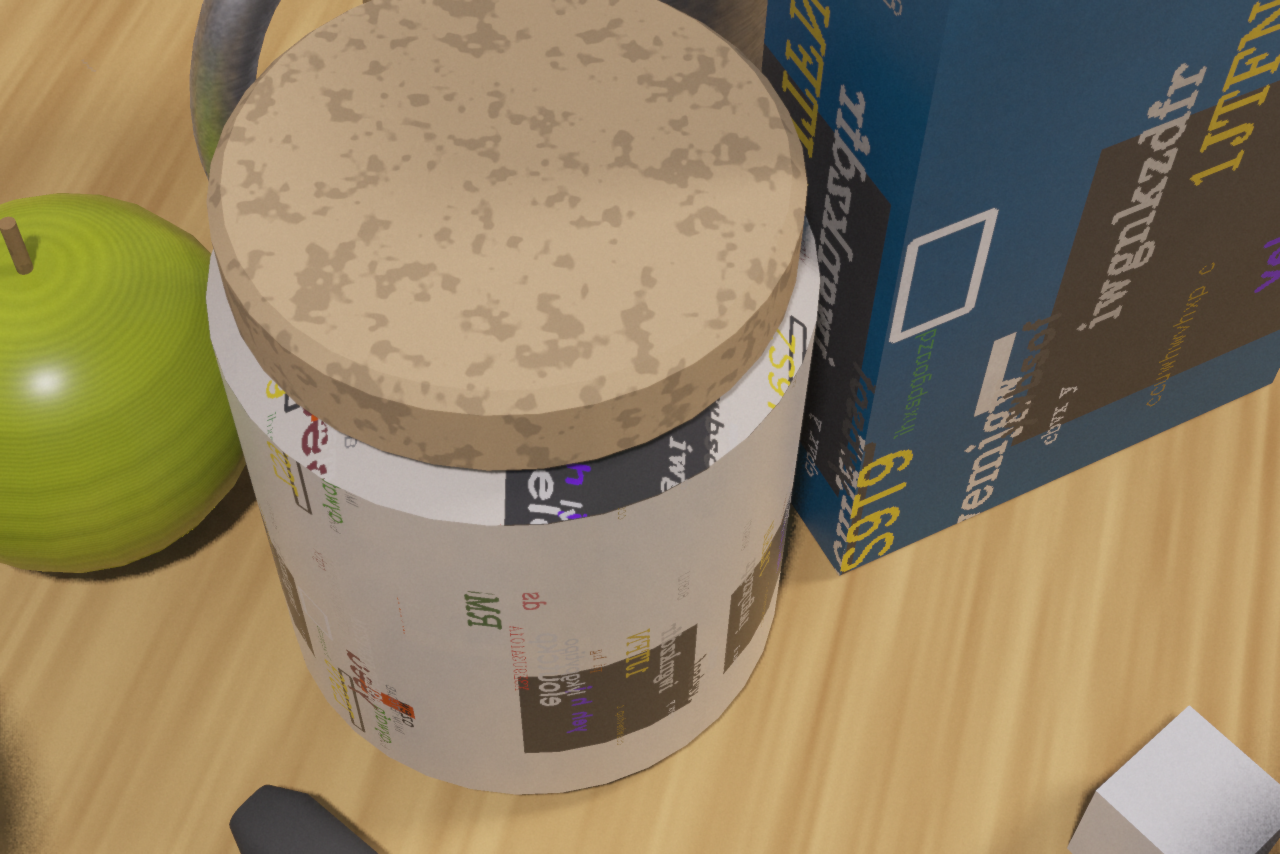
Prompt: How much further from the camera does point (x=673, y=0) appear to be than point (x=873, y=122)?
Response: 3.8 cm.

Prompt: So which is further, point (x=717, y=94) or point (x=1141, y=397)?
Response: Point (x=1141, y=397).

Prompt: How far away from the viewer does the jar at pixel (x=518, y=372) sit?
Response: 20.9 cm.

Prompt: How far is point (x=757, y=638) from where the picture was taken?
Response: 28.8 cm.

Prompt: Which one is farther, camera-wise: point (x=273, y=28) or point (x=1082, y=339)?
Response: Point (x=273, y=28).

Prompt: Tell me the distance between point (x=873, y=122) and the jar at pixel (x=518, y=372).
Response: 6.2 cm.

